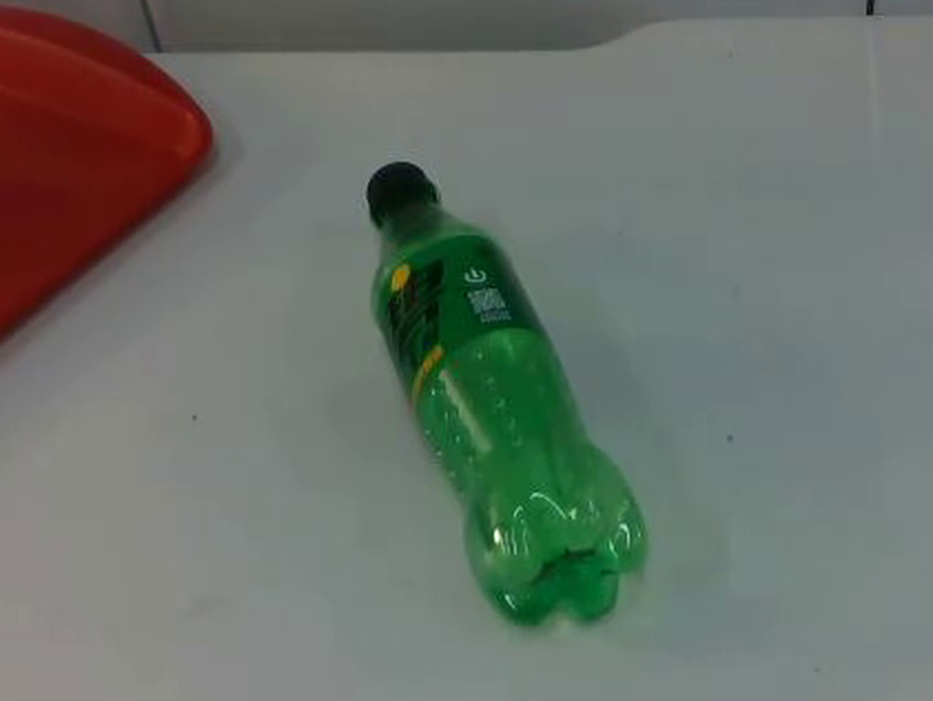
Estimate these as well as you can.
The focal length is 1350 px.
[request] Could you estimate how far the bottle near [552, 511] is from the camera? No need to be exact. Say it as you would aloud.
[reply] forty-five centimetres
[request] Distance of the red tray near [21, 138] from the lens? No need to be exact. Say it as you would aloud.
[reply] sixty-eight centimetres
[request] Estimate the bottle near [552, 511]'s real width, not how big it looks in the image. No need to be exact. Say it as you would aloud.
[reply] six centimetres
